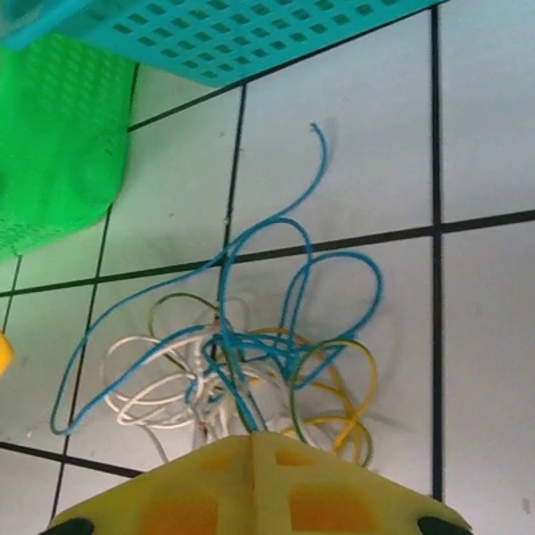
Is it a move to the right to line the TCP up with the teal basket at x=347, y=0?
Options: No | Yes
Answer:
Yes
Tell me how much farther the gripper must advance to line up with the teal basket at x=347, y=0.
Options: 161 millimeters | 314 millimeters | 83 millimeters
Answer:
161 millimeters
